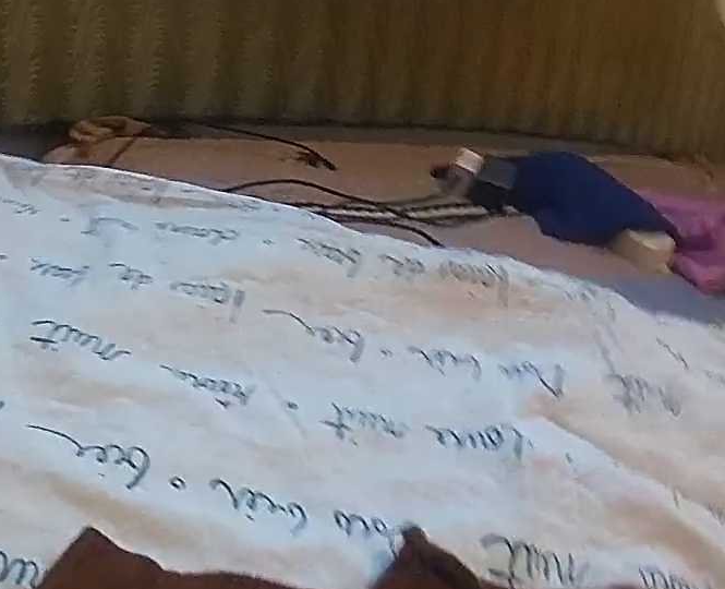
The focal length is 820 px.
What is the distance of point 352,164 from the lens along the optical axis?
998 mm

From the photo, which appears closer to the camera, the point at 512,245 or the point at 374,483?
the point at 374,483

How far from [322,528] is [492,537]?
0.065 metres

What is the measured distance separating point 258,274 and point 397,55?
882 millimetres

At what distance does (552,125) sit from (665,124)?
40.3 centimetres

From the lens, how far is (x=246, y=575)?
24.4cm

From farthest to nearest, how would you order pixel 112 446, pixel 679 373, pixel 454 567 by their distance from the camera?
pixel 679 373
pixel 112 446
pixel 454 567

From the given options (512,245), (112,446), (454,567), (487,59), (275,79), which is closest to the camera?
(454,567)

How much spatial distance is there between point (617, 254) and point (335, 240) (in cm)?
51.7

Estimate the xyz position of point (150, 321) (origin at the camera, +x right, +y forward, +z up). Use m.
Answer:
(-0.098, 0.369, -0.011)

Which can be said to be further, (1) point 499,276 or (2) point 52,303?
(1) point 499,276

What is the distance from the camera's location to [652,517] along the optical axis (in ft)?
1.027

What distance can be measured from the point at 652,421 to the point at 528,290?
112 millimetres

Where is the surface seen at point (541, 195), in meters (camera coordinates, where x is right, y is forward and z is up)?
(0.209, 0.928, 0.119)

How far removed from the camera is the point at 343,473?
30.4cm

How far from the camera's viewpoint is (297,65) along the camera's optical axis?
1125 millimetres

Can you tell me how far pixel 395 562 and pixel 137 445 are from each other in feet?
0.345

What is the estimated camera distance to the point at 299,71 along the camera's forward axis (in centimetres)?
112.8

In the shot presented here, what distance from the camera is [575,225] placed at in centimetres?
89.5

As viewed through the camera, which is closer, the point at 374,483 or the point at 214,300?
the point at 374,483

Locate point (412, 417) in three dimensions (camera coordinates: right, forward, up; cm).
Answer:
(2.2, 34.8, -5.2)

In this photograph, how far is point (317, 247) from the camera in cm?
46.2

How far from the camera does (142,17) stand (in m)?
0.964
